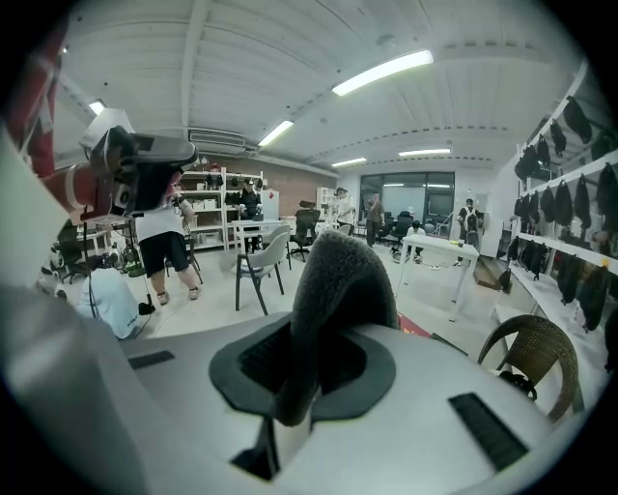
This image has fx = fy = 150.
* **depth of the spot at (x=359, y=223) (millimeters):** 5703
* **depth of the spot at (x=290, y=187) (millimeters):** 4841
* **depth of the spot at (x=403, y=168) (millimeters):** 4067
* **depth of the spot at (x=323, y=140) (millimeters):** 3427
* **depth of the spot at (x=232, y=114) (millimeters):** 2084
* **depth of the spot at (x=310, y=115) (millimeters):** 2324
